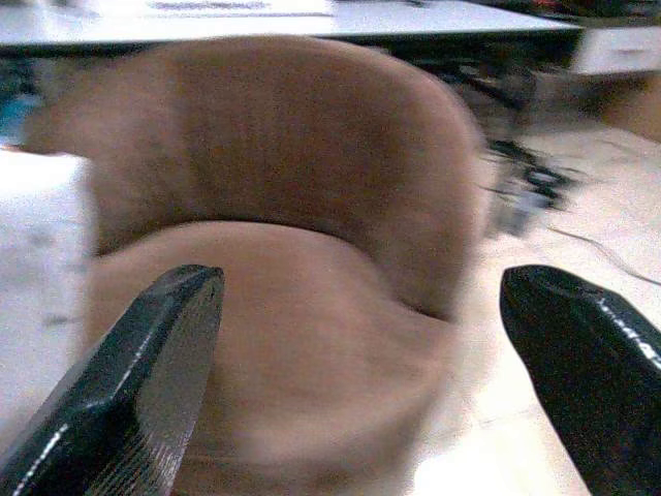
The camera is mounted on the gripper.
- depth check: the spot at (x=153, y=370) beyond the spot at (x=527, y=351)? Write 1 for yes and 0 for no.
- 0
- Need depth of the spot at (x=623, y=456) from the camera. I need it in millimeters.
- About 69 millimeters.
- In this image, is the spot at (x=614, y=403) over 50 millimeters away from the camera? Write 1 for yes and 0 for no.
- 1
- Calculate the distance from the spot at (x=42, y=146) to the spot at (x=527, y=351). I need it in millimeters.
- roughly 941 millimeters
- How far from the spot at (x=333, y=252) is the spot at (x=623, y=456), in millimeters?
- Straight line: 769 millimeters.
- From where this photo was taken, how far away is the spot at (x=333, y=252), in millimeters?
- Estimated at 836 millimeters.
